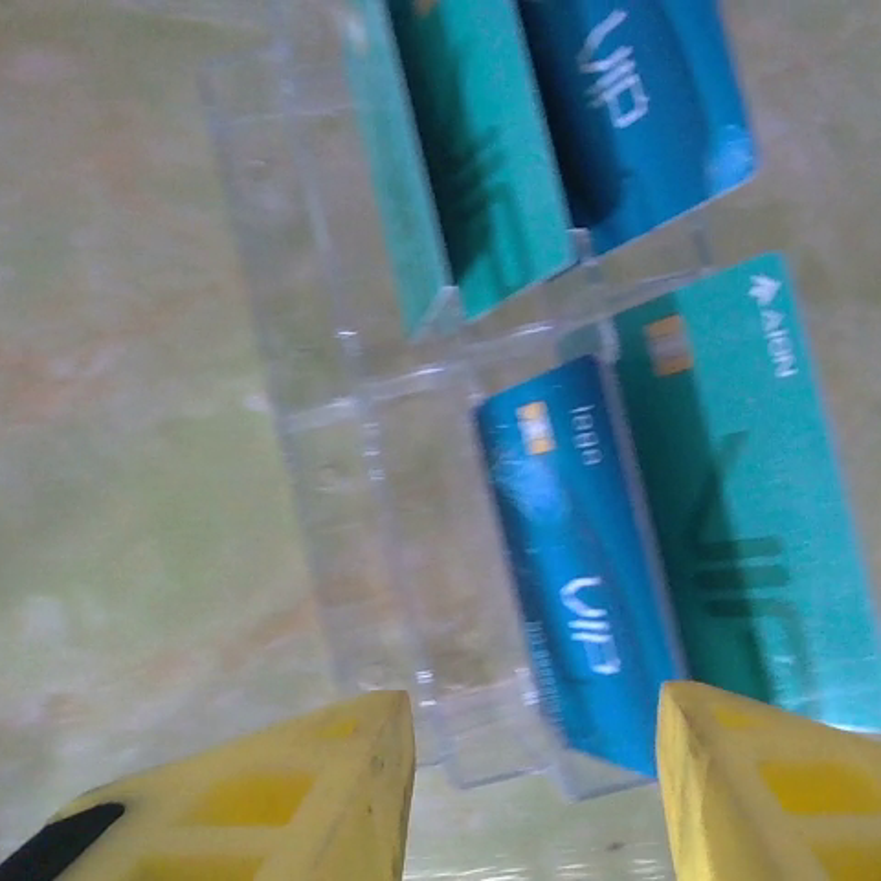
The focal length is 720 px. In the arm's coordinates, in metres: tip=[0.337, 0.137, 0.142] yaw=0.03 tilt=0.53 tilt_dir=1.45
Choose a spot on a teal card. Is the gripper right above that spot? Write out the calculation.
Teal card: pixel (744, 487)
Spot straight below the gripper: (498, 598)
Gap right in the picture ≈ 0.043 m
Gap up in the picture ≈ 0.031 m
Picture right, in the arm's axes = (cos(yaw), sin(yaw)) = (cos(0.03), sin(0.03)) = (1.000, 0.030)
Picture up, in the arm's axes = (-sin(yaw), cos(yaw)) = (-0.030, 1.000)
Move = gap right × picture right + gap up × picture up = 0.043 × (1.000, 0.030) + 0.031 × (-0.030, 1.000) = (0.042, 0.032) m
New position = tip + move = (0.337, 0.137) + (0.042, 0.032) = (0.379, 0.169) m
Distance to move = √(0.042² + 0.032²) = 0.053 m
Lined up (within 0.02 m)? 0.053 ≥ 0.02, so no
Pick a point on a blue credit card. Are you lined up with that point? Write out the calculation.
Blue credit card: pixel (601, 641)
Spot straight below the gripper: (498, 598)
Gap right in the picture ≈ 0.019 m
Gap up in the picture ≈ -0.001 m
Picture right, in the arm's axes = (cos(yaw), sin(yaw)) = (cos(0.03), sin(0.03)) = (1.000, 0.030)
Picture up, in the arm's axes = (-sin(yaw), cos(yaw)) = (-0.030, 1.000)
Move = gap right × picture right + gap up × picture up = 0.019 × (1.000, 0.030) + (-0.001) × (-0.030, 1.000) = (0.019, 0.000) m
New position = tip + move = (0.337, 0.137) + (0.019, 0.000) = (0.356, 0.137) m
Distance to move = √(0.019² + 0.000²) = 0.019 m
Lined up (within 0.02 m)? 0.019 < 0.02, so yes
